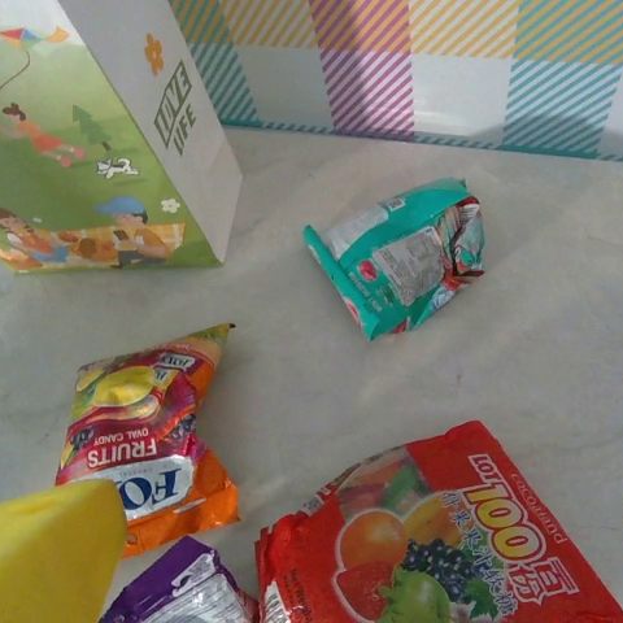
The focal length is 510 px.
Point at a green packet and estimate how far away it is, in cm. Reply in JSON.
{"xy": [396, 260], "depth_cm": 38.1}
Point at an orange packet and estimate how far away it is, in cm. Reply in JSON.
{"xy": [131, 434], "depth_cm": 33.6}
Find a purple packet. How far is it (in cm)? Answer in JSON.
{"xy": [186, 587], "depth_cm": 27.9}
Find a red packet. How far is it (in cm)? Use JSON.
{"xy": [431, 532], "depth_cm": 26.0}
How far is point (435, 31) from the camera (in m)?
0.424
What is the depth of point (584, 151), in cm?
47.8
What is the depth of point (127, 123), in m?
0.321
